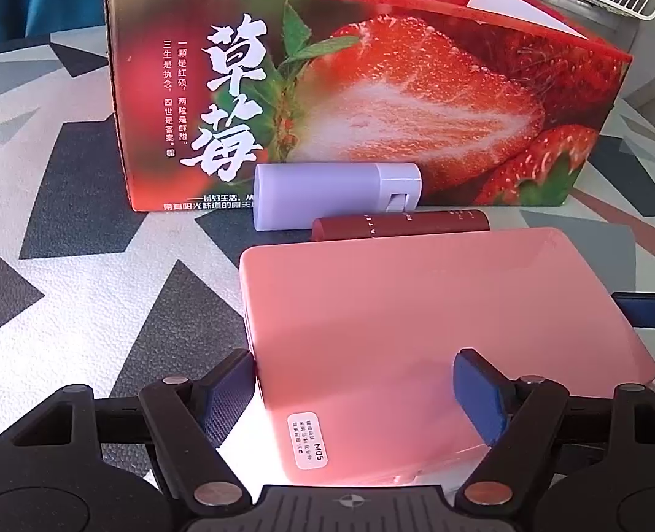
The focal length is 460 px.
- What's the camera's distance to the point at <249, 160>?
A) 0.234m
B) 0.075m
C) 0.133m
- A
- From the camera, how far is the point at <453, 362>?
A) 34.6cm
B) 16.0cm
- B
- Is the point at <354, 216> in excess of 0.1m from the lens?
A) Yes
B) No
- A
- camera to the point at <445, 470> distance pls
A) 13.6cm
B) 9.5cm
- A
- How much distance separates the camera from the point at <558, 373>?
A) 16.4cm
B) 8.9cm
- A
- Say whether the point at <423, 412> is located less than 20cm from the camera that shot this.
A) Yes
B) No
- A
